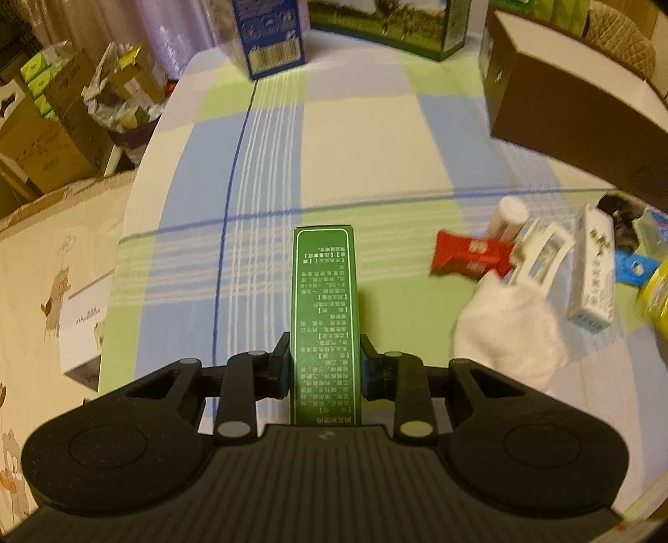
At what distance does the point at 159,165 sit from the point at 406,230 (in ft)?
1.042

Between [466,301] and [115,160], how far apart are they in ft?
3.702

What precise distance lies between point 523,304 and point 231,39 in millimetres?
525

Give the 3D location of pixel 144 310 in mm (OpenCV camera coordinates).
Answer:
(-172, 37, 258)

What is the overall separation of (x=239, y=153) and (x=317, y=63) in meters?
0.237

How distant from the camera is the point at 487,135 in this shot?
0.340 meters

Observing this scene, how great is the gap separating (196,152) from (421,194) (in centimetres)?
27.8

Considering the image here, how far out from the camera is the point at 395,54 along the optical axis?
44.4 cm

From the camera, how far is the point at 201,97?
0.417 metres

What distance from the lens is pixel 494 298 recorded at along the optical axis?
207 millimetres

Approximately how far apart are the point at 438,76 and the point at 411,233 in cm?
31.8

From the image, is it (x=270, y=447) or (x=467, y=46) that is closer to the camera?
(x=270, y=447)

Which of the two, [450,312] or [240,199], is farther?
[240,199]

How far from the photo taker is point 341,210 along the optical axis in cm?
29.8

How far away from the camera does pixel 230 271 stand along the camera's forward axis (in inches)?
10.76

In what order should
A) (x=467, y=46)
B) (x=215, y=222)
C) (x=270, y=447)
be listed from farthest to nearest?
(x=467, y=46) > (x=215, y=222) > (x=270, y=447)

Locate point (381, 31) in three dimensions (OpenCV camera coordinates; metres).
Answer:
(0.096, -0.432, 0.439)

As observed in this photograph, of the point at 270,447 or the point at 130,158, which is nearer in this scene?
the point at 270,447

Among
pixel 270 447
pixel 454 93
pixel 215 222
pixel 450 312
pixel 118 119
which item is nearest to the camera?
pixel 270 447

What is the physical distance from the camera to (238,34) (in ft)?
1.127

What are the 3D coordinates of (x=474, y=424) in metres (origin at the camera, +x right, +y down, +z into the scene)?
(0.034, 0.036, 0.061)

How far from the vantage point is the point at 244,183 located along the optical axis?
32.4 cm

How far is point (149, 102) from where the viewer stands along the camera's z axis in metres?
0.796
